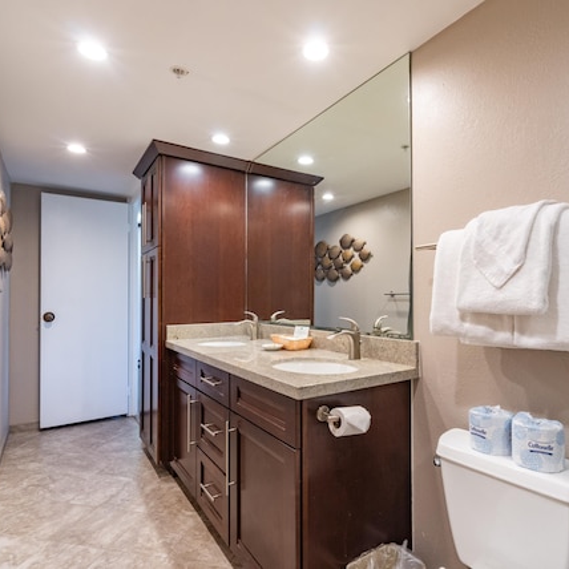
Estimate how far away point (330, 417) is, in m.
1.326
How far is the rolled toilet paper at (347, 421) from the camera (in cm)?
131.5
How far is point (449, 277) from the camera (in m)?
1.264
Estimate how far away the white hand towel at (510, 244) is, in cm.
111.1
